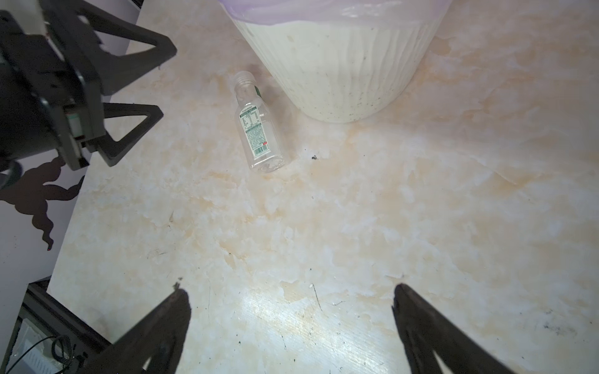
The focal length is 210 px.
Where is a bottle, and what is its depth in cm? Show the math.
Pixel: (256, 130)
Edge pixels: (237, 127), (272, 116)
Apparent span = sqrt((272 - 237)^2 + (127 - 116)^2) = 37 px
Actual span ≈ 5.5 cm
Depth = focal length * actual span / apparent span = 210 * 5.5 / 37 = 31.2 cm
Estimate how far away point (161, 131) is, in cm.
44.5
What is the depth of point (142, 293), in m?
0.396
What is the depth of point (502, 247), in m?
0.249
